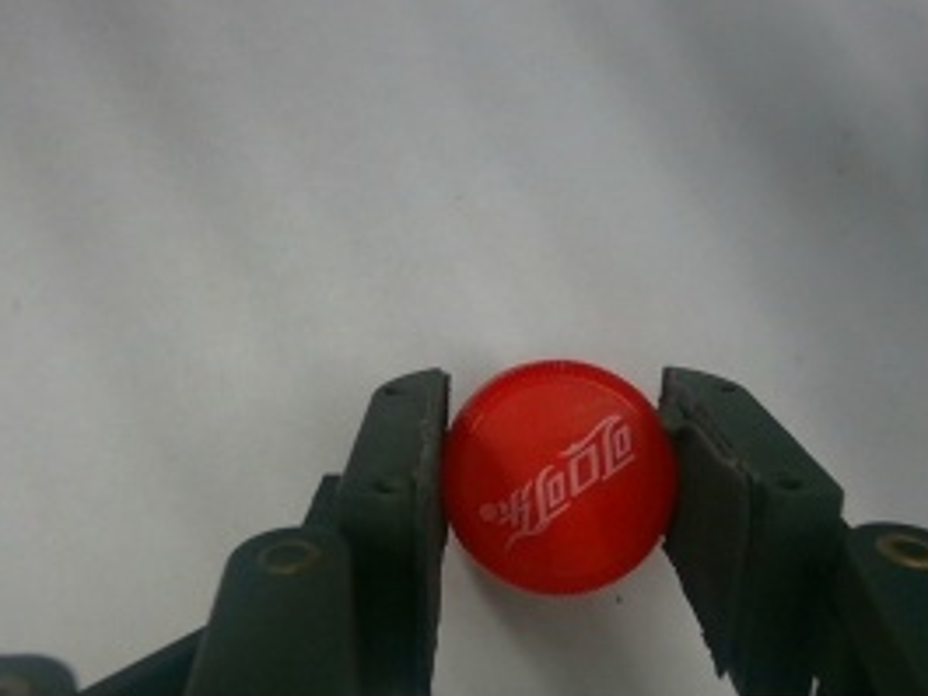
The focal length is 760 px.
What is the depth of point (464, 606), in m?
0.115
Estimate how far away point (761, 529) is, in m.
0.073
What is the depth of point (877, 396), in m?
0.116
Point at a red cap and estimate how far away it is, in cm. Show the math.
Position in the image: (558, 477)
Edge pixels: (560, 361), (560, 592)
Apparent size = 592 − 361 = 231 px
Actual size ≈ 2.7 cm
Depth = focal length × actual size / apparent size = 760 × 2.7 / 231 = 8.9 cm
